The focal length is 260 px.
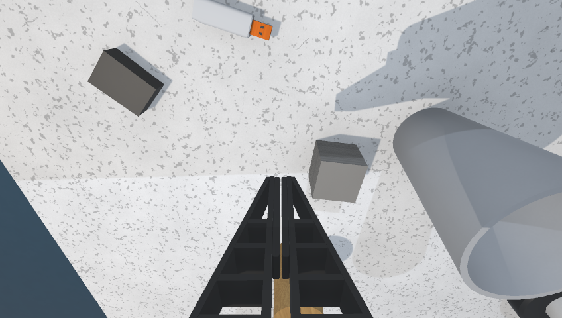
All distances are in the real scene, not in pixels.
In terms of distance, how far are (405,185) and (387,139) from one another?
50 mm

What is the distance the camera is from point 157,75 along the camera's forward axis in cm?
17.3

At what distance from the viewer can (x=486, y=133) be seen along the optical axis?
132 millimetres

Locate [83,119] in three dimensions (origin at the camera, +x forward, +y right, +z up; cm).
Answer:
(19.0, -14.6, 2.9)

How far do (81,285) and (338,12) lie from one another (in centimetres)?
206.6

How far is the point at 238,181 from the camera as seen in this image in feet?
0.712

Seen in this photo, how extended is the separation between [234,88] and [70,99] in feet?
0.387

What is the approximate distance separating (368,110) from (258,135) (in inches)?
3.25

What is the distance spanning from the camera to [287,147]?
20.0 cm

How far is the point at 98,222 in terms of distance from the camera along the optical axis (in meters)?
0.242

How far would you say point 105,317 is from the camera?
5.709ft

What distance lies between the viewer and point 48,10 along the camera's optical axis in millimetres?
155

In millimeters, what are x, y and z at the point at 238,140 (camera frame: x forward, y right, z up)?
(197, -33, 15)

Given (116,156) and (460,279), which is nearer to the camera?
(116,156)

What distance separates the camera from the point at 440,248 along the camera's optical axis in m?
0.256

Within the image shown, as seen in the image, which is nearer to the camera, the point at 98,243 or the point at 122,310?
the point at 98,243

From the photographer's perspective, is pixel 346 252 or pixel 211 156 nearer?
pixel 211 156
